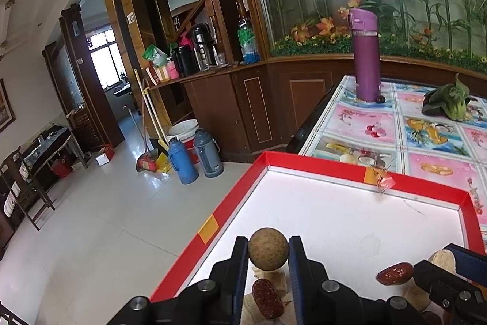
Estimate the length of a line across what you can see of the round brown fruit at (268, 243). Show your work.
True span ≈ 2.3 cm
Edge pixels: (268, 227), (268, 271)
Span in pixels = 271 - 227 = 44 px
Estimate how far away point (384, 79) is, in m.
0.576
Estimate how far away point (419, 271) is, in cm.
10.7
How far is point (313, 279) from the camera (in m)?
0.083
